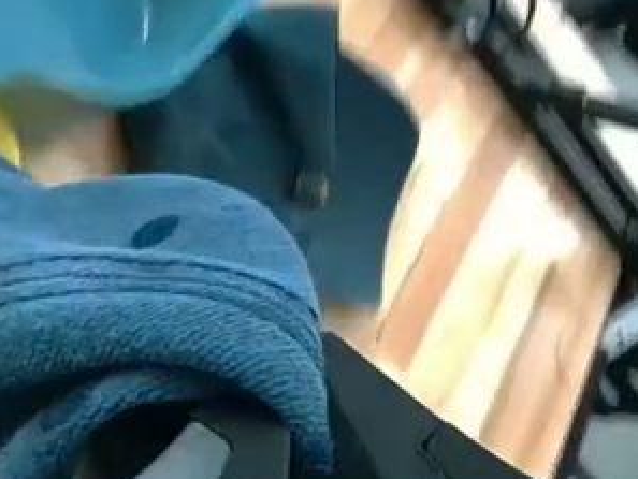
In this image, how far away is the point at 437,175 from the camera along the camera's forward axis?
1.993 feet

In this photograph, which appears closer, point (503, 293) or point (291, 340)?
point (291, 340)

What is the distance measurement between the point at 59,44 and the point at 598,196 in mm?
561

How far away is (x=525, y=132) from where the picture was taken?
0.710m

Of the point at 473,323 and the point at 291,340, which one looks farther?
the point at 473,323

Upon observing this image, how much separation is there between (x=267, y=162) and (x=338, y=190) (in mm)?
60

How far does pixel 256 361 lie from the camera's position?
0.083 m

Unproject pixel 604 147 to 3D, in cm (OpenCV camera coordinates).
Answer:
(29.5, -9.6, 76.2)

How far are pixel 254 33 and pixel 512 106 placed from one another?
1.067ft

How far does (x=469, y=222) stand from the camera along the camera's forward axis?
62.2 centimetres

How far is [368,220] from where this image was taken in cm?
52.1

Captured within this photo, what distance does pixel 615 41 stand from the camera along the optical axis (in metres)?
0.444

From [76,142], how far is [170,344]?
34.1 cm

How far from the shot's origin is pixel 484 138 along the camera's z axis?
0.663 meters

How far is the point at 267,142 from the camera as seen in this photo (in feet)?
1.560

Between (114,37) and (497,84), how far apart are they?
40.0 cm

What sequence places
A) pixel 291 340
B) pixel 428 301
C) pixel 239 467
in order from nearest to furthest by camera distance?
pixel 239 467, pixel 291 340, pixel 428 301

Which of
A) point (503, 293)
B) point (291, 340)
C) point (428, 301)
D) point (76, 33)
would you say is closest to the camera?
point (291, 340)

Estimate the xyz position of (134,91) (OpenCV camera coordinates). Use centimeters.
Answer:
(-8.1, -6.4, 29.7)

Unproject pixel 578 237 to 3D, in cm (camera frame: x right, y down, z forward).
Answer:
(25.9, -0.2, 73.1)

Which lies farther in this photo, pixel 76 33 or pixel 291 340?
pixel 76 33

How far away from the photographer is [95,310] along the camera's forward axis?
91mm
